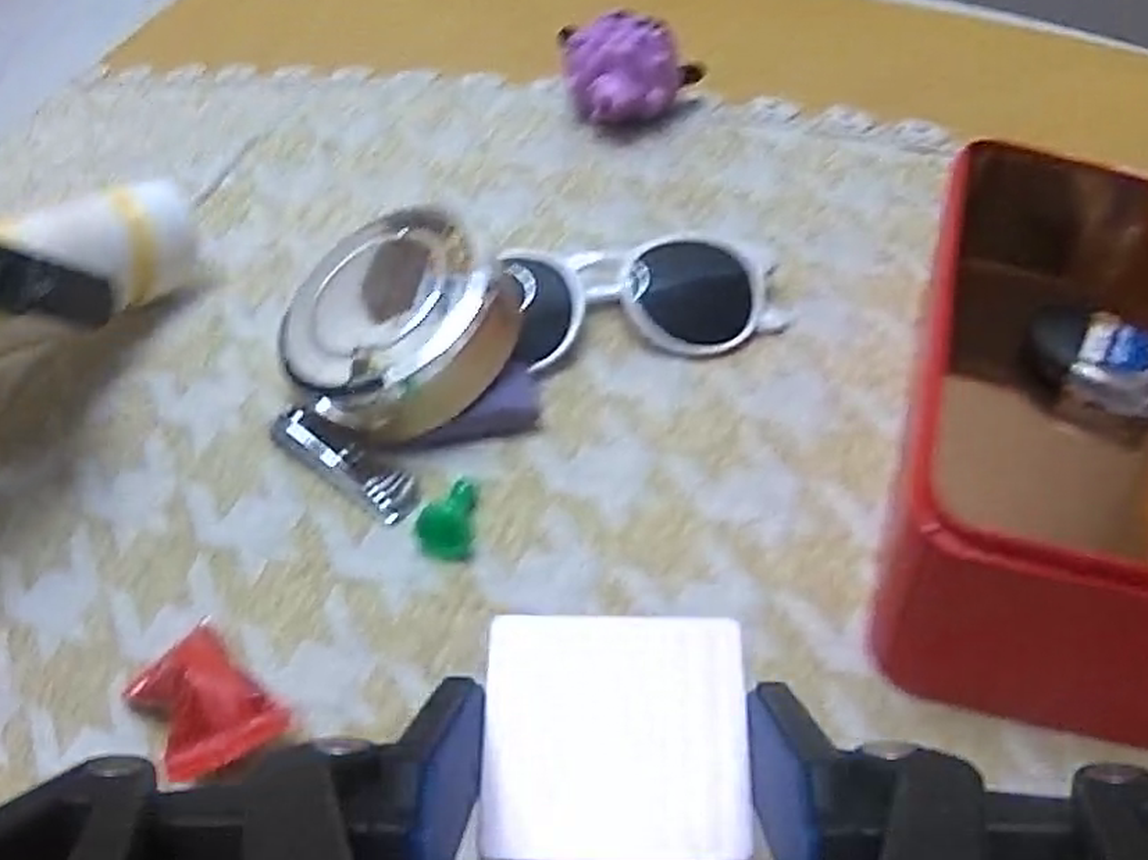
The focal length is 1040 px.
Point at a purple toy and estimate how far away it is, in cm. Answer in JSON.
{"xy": [623, 70], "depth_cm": 42.0}
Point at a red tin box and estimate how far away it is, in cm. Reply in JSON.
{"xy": [1077, 578], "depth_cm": 20.7}
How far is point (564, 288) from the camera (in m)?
0.336
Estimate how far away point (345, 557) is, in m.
0.285
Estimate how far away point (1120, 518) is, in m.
0.290
